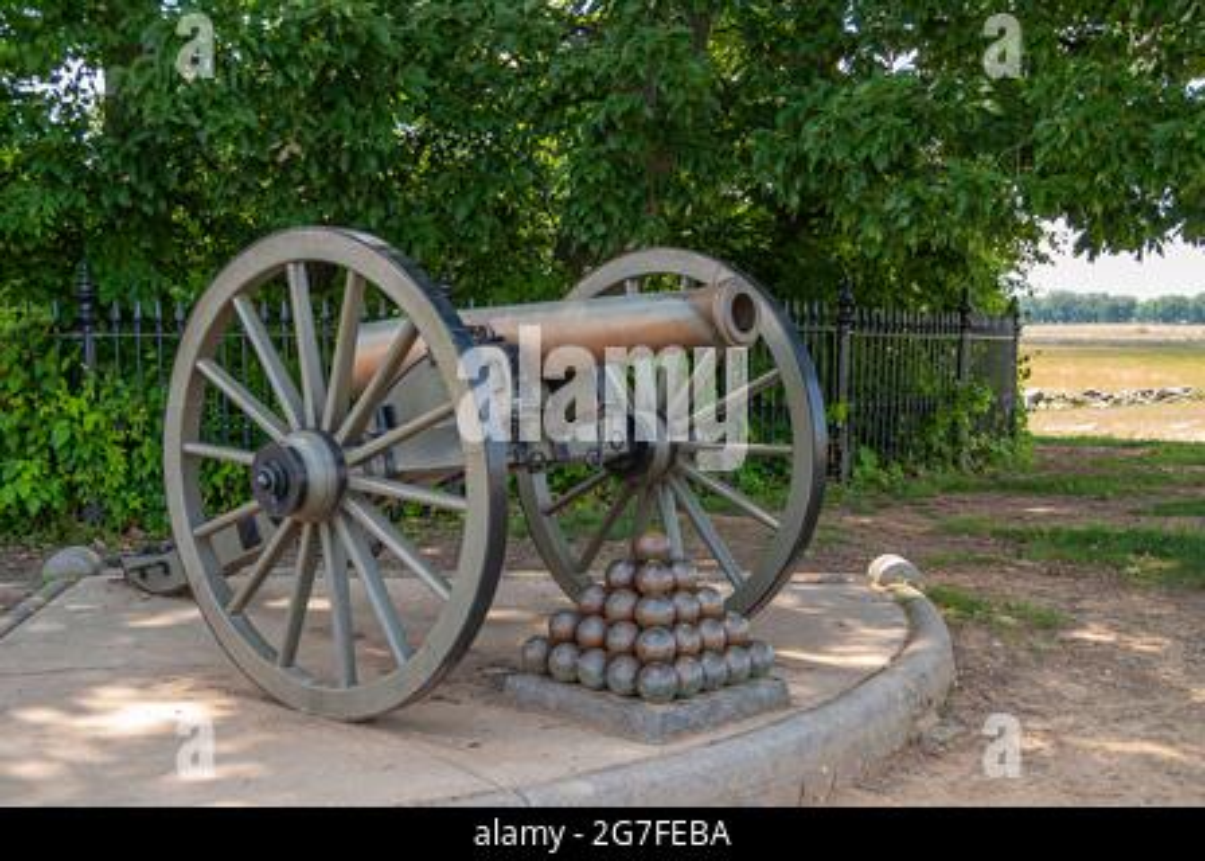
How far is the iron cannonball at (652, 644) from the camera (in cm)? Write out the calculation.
Edges: (634, 646), (676, 646)
True size ≈ 12.6 cm
Apparent size = 676 - 634 = 42 px
Focal length ≈ 1300 px
Depth = focal length × true size / apparent size = 1300 × 12.6 / 42 = 390.0 cm
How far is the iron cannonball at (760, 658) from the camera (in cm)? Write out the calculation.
Edges: (760, 640), (760, 677)
True size ≈ 12.0 cm
Apparent size = 677 - 640 = 37 px
Depth = focal length × true size / apparent size = 1300 × 12.0 / 37 = 421.6 cm
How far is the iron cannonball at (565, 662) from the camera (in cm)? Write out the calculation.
Edges: (563, 643), (563, 682)
True size ≈ 12.4 cm
Apparent size = 682 - 643 = 39 px
Depth = focal length × true size / apparent size = 1300 × 12.4 / 39 = 413.3 cm
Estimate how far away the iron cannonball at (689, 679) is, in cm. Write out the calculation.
Edges: (689, 655), (689, 697)
True size ≈ 12.6 cm
Apparent size = 697 - 655 = 42 px
Depth = focal length × true size / apparent size = 1300 × 12.6 / 42 = 390.0 cm
